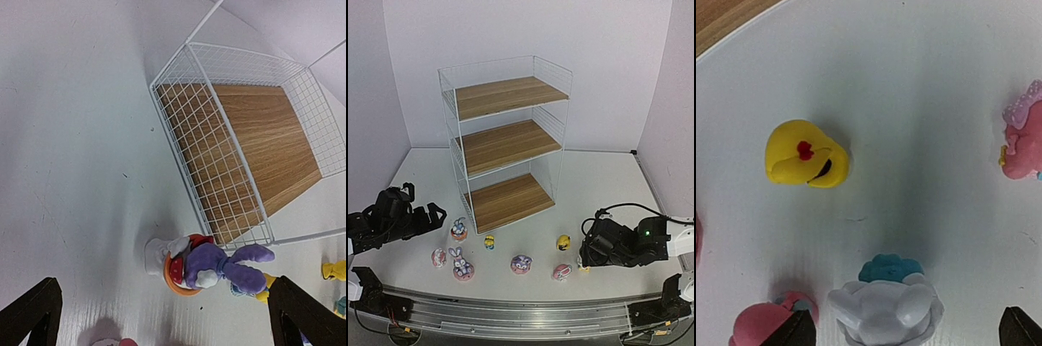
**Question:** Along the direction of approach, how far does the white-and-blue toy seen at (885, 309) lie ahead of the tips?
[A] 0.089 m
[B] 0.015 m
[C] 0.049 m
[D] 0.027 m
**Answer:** [B] 0.015 m

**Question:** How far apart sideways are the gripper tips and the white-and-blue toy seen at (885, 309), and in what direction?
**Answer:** left 0.009 m

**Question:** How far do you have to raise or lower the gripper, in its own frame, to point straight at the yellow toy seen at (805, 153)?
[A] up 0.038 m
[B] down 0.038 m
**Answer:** [A] up 0.038 m

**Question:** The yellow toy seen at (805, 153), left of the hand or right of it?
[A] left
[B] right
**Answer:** [A] left

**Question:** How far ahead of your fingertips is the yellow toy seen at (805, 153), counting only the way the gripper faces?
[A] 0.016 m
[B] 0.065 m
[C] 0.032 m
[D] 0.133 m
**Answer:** [B] 0.065 m

